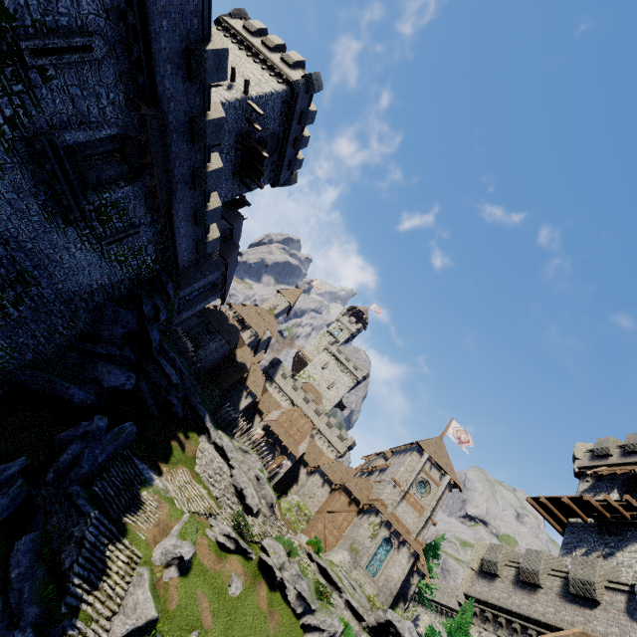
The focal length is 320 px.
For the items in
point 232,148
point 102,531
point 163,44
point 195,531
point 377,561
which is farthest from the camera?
point 377,561

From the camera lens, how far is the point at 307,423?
42.1m

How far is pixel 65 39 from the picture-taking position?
10688 millimetres

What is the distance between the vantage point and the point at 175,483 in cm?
2506

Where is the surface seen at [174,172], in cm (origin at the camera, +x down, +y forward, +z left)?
(-800, 1747, 789)

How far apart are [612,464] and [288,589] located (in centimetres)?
2765

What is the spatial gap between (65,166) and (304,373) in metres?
57.1

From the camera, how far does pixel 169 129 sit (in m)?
15.4

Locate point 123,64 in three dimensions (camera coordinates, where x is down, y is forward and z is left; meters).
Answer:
(-9.98, 12.50, 7.64)

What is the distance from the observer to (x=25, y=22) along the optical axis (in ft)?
32.4

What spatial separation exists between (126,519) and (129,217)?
56.8 feet

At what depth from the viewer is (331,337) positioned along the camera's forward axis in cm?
7288

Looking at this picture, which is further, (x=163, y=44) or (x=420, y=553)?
(x=420, y=553)

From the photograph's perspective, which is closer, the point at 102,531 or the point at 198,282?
the point at 102,531

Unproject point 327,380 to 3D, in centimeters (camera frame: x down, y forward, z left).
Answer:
(1321, 6762, -201)

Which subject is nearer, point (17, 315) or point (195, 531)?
point (17, 315)

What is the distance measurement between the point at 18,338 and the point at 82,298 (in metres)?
3.74

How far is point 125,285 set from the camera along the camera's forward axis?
71.1 ft

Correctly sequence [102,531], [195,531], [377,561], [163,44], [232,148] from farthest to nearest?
[377,561] → [232,148] → [195,531] → [102,531] → [163,44]

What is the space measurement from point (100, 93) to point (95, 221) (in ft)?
20.7

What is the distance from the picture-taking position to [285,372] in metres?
59.4

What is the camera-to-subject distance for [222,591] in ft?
63.6

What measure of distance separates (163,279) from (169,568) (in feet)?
59.6
